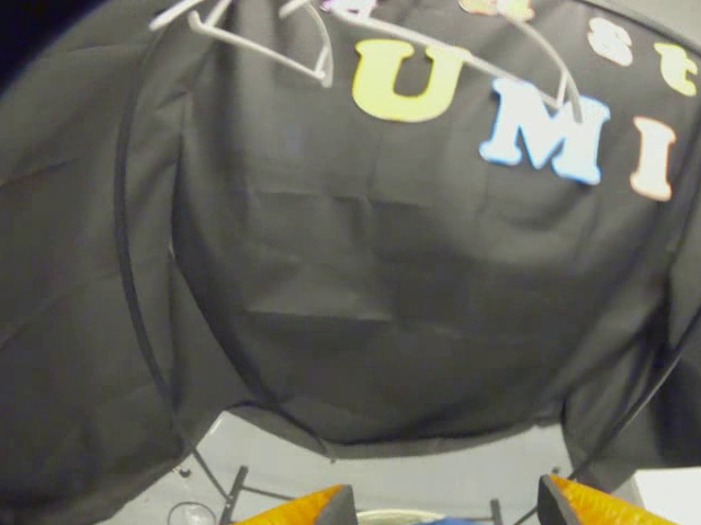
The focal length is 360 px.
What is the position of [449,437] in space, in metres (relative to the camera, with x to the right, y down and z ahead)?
(0.343, 0.742, 1.110)

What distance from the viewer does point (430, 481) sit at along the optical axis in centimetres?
91.9

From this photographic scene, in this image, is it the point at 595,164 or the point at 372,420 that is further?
the point at 372,420

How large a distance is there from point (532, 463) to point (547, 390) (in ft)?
1.111

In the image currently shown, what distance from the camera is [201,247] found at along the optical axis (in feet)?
3.431

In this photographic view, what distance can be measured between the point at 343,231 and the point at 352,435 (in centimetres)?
76.7

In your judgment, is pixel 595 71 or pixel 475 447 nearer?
pixel 595 71

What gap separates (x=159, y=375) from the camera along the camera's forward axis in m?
0.569

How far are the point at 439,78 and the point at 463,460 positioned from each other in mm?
1432

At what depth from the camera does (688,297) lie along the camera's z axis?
714 mm

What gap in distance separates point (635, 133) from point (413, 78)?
0.691 m

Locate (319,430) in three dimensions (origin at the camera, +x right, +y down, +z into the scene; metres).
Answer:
(-0.136, 0.646, 1.084)

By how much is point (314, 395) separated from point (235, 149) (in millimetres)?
922

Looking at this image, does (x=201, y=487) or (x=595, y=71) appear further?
(x=201, y=487)

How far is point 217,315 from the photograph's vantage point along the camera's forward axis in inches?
43.85

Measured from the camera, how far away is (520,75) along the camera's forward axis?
2.601 ft

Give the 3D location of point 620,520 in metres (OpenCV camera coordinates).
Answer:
(0.084, 0.096, 0.057)

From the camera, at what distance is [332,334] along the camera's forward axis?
3.375ft

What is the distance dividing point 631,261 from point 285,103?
1.194 metres

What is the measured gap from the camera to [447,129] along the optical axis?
87.0cm

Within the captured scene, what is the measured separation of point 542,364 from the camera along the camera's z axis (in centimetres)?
98.2
